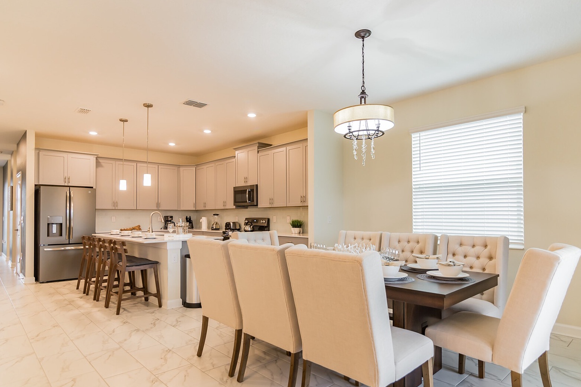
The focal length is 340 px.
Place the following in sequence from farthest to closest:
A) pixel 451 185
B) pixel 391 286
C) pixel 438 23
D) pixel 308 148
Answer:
pixel 308 148 > pixel 451 185 > pixel 438 23 > pixel 391 286

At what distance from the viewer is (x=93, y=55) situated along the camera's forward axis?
10.2 ft

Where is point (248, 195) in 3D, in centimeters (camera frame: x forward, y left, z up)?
(601, 74, -4)

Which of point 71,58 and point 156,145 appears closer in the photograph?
point 71,58

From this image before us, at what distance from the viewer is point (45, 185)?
19.0 feet

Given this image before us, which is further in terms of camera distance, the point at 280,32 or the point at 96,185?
the point at 96,185

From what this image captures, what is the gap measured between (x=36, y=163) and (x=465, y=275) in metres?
6.72

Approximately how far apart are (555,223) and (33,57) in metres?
5.08

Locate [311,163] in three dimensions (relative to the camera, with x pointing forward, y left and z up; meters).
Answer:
(4.79, -0.28, 0.40)

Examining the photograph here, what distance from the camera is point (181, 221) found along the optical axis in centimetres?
469

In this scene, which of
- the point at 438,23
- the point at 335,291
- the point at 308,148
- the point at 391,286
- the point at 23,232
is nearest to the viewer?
the point at 335,291

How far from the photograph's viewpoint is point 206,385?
7.23 ft

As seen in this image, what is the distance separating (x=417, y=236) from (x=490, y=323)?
1266 mm

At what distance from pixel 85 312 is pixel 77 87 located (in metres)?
2.57

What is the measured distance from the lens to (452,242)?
3.08 metres

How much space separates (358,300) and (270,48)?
240 cm

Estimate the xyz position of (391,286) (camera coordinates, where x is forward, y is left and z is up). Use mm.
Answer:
(1939, -574, -532)

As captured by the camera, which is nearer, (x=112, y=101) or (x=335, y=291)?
(x=335, y=291)

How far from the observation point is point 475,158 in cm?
392

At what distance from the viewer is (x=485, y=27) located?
9.32 ft

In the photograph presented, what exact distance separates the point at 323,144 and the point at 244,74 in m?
1.70

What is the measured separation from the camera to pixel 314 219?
4.68m

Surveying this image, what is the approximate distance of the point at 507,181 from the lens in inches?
145
